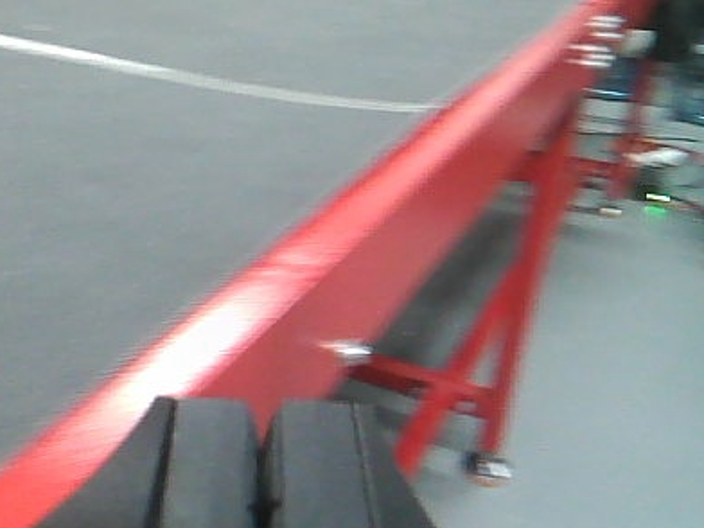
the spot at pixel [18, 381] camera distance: 32.9 centimeters
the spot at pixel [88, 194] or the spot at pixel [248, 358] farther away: the spot at pixel [88, 194]
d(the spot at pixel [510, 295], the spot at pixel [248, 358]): 116.0 centimeters
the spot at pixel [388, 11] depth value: 111.3 centimeters
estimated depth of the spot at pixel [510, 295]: 149.0 centimeters
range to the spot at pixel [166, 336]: 36.8 centimeters
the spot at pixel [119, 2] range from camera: 103.5 centimeters
